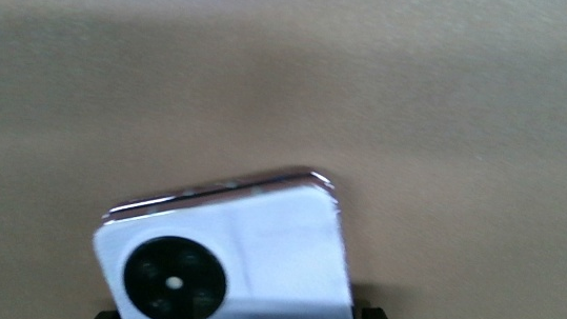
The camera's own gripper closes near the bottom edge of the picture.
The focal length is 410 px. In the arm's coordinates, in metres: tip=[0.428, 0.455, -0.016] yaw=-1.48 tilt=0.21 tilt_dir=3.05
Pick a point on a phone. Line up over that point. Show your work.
Phone: pixel (236, 299)
Spot straight below the gripper: (243, 316)
Error right in the picture ~ 0.002 m
Error up in the picture ~ 0.030 m
Picture right, in the arm's axes = (cos(yaw), sin(yaw)) = (cos(-1.48), sin(-1.48)) = (0.091, -0.996)
Picture up, in the arm's axes = (-sin(yaw), cos(yaw)) = (0.996, 0.091)
Move = error right * picture right + error up * picture up = 0.002 * (0.091, -0.996) + 0.030 * (0.996, 0.091) = (0.030, 0.001) m
New position = tip + move = (0.428, 0.455) + (0.030, 0.001) = (0.458, 0.456) m
Distance to move = sqrt(0.030**2 + 0.001**2) = 0.030 m
Lined up already (within 0.02 m)? 0.030 >= 0.02, so no
